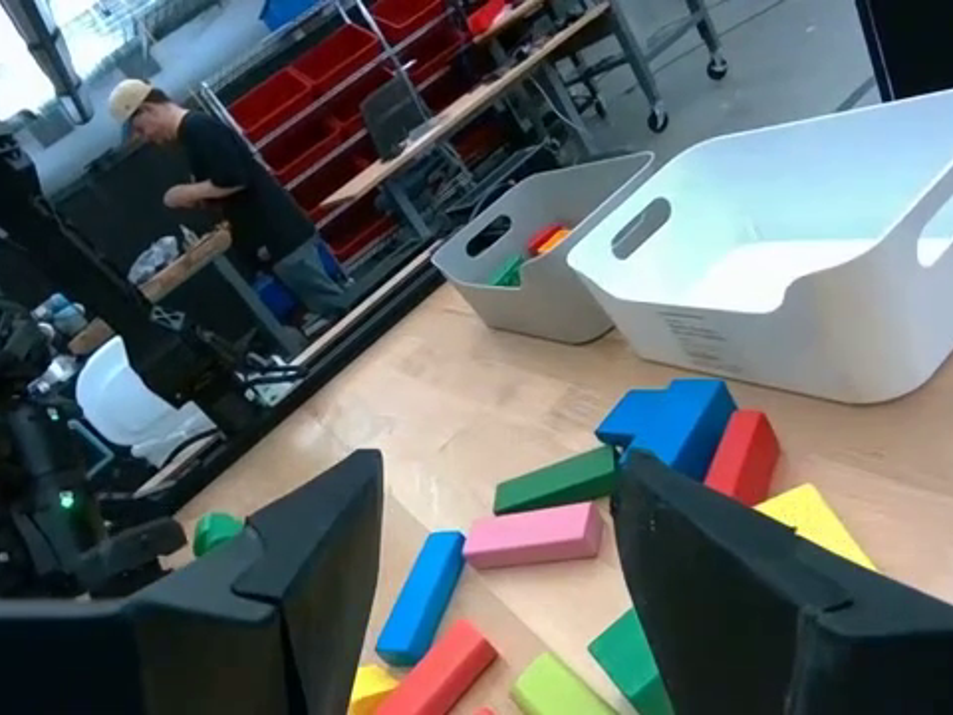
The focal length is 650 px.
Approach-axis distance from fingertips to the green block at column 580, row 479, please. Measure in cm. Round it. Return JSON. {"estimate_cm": 21}
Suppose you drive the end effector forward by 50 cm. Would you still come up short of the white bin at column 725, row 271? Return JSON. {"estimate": false}
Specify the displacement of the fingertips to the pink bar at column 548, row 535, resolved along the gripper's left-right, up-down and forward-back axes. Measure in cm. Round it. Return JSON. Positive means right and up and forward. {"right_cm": 4, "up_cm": -14, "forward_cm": 18}
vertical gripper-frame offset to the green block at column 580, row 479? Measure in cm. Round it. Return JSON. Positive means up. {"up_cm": -13}
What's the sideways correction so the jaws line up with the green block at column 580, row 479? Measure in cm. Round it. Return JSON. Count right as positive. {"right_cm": 6}
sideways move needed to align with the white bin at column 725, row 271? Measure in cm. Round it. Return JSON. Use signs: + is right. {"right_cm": 18}
